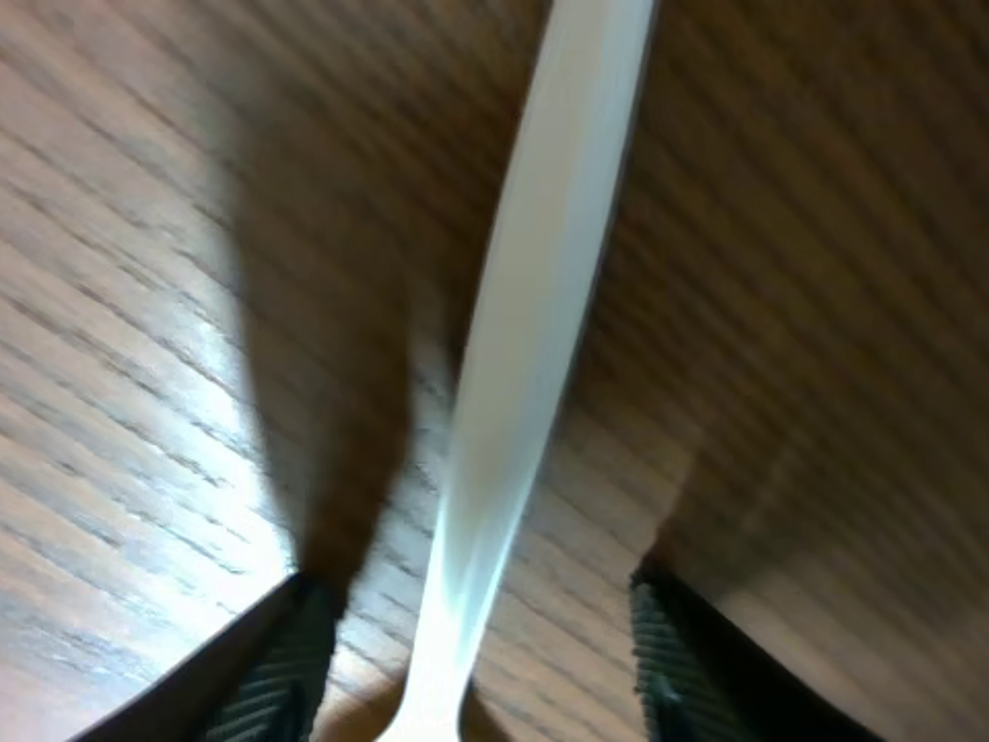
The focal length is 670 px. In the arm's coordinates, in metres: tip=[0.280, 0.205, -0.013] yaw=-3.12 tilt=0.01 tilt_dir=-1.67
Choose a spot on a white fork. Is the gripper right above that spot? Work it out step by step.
White fork: at (555, 209)
Spot straight below the gripper: (468, 609)
Offset right in the image: about 0.008 m
Offset up in the image: about 0.057 m
Image right, in the arm's axes = (cos(yaw), sin(yaw)) = (cos(-3.12), sin(-3.12)) = (-1.000, -0.022)
Image up, in the arm's axes = (-sin(yaw), cos(yaw)) = (0.022, -1.000)
Move = offset right * image right + offset up * image up = 0.008 * (-1.000, -0.022) + 0.057 * (0.022, -1.000) = (-0.007, -0.057) m
New position = tip + move = (0.280, 0.205) + (-0.007, -0.057) = (0.273, 0.148) m
Distance to move = sqrt((-0.007)^2 + (-0.057)^2) = 0.057 m
Lined up (within 0.02 m)? 0.057 >= 0.02, so no
